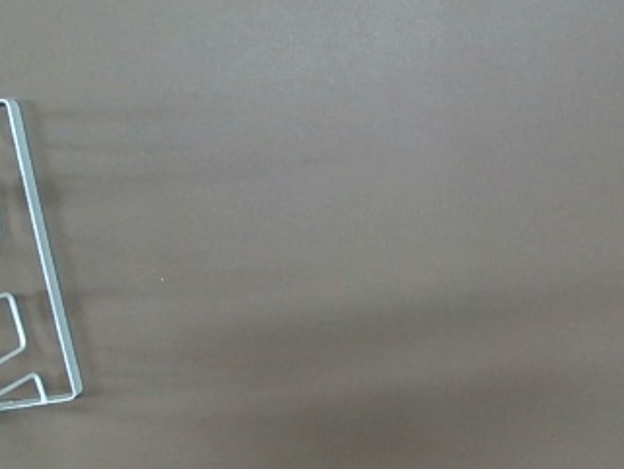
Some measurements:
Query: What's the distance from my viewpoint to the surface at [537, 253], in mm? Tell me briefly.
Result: That's 549mm.
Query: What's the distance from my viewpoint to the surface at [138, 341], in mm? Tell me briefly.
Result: That's 593mm.
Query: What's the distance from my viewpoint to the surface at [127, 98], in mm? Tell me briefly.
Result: That's 569mm.
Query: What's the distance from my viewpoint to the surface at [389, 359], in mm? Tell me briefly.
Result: That's 572mm.
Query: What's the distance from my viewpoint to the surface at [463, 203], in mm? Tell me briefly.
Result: That's 550mm.
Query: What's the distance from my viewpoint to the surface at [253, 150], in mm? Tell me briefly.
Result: That's 563mm.
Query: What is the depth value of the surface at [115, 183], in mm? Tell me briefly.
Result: 578mm from the camera.
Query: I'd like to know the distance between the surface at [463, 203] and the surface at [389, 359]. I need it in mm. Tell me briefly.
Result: It comes to 131mm.
